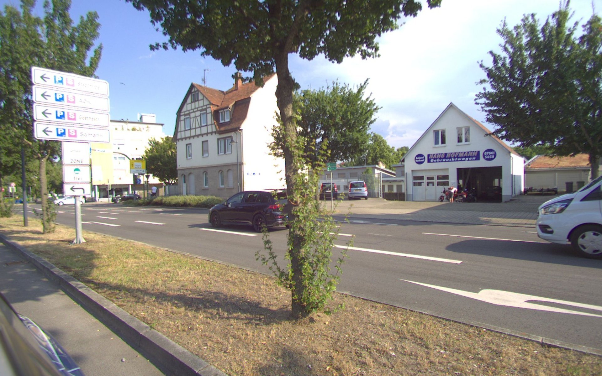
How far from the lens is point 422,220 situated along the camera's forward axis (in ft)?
44.6

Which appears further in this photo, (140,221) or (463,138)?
(463,138)

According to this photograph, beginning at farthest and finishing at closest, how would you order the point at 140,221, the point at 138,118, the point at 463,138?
the point at 138,118 > the point at 463,138 > the point at 140,221

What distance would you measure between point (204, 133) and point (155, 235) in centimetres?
2162

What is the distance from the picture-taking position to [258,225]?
10.7m

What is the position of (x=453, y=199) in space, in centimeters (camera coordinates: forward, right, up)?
(2443, 1230, -98)

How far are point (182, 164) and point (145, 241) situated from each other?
25.9 m

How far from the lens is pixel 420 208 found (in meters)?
18.6

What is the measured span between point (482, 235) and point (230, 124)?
23.3 m

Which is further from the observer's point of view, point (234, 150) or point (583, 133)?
point (234, 150)

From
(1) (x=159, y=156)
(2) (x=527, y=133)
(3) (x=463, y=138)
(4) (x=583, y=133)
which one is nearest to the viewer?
(4) (x=583, y=133)

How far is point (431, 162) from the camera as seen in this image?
88.5 feet

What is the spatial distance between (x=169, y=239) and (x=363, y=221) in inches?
325

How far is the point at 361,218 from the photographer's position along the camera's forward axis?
604 inches

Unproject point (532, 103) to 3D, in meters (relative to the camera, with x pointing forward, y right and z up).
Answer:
(11.39, 8.59, 2.95)

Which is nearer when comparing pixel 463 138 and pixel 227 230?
pixel 227 230

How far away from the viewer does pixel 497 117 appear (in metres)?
12.1

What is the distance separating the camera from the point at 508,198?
23.5 metres

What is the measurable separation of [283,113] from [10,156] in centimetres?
2149

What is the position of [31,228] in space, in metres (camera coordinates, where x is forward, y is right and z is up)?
(12.37, -10.46, -1.62)

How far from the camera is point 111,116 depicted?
885 centimetres

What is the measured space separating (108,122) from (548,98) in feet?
48.5

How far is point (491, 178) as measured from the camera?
110 feet
